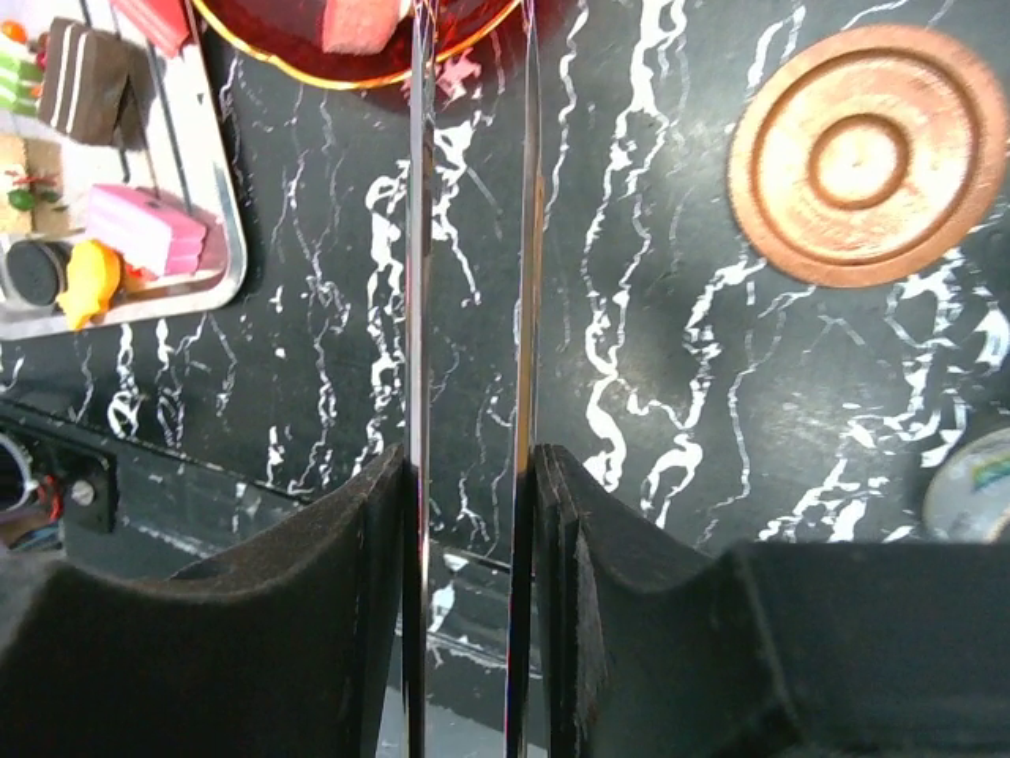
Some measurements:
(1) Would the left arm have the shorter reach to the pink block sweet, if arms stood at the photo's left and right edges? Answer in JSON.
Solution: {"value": "yes"}
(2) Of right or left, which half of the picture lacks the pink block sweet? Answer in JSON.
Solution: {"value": "right"}
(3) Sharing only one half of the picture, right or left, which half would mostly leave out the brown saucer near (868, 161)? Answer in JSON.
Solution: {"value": "left"}
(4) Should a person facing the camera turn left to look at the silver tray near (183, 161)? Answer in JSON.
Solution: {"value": "no"}
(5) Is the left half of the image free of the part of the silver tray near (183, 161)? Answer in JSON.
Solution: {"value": "no"}
